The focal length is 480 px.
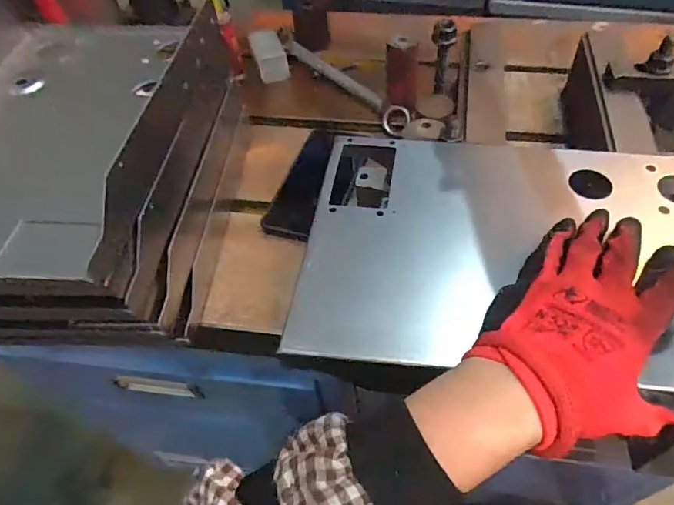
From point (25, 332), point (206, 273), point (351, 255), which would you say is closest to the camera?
point (351, 255)

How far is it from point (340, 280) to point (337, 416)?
0.102 meters

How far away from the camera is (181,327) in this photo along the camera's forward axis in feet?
1.428

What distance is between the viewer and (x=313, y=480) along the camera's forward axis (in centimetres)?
21.5

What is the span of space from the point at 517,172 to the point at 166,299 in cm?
30.1

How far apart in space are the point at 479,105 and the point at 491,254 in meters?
0.241

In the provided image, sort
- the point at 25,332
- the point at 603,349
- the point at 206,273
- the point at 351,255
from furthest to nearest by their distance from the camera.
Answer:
1. the point at 25,332
2. the point at 206,273
3. the point at 351,255
4. the point at 603,349

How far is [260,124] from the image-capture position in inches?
24.33

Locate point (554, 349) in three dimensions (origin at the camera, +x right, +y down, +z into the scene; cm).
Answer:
(11.0, 4.9, 23.3)

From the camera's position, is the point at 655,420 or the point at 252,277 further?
the point at 252,277

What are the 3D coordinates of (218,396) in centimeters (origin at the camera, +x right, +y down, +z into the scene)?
(-22.6, 27.9, 94.9)

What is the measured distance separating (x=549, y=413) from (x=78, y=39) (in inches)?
22.57

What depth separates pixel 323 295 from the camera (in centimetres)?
32.2

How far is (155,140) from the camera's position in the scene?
1.263ft

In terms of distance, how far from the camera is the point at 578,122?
1.928 feet

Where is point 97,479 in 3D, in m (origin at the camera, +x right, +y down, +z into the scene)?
(-0.572, 0.547, 1.213)

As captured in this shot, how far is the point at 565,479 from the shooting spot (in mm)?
988

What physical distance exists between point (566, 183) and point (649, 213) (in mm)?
62

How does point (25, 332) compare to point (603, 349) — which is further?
point (25, 332)

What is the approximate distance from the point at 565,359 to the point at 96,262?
0.286 m

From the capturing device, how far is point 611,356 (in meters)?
0.232

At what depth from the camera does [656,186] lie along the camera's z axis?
343mm

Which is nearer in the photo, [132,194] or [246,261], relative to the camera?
[132,194]
